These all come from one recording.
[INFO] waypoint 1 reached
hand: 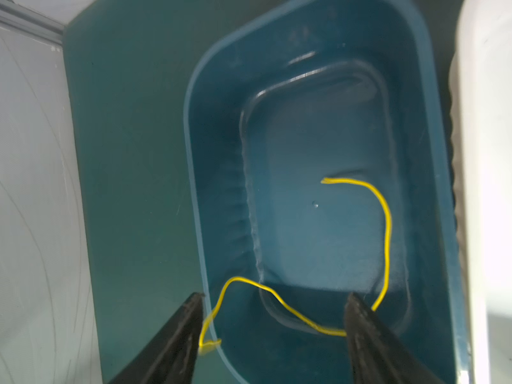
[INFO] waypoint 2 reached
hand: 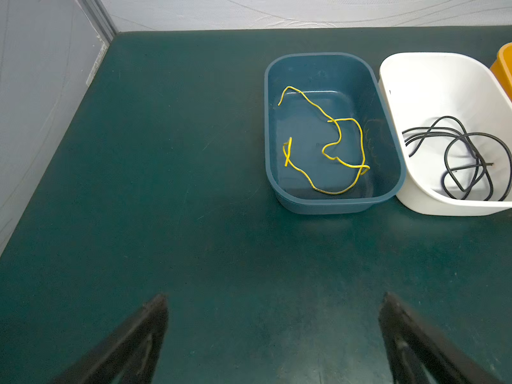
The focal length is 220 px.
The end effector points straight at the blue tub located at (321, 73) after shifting 3.5 inches right and 3.3 inches up.
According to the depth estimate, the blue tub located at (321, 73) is 14.4 inches from the camera.
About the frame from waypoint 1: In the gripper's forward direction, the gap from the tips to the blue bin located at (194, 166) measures 4.0 inches.
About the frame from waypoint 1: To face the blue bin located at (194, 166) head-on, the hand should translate 2.4 inches left and 0.8 inches up.
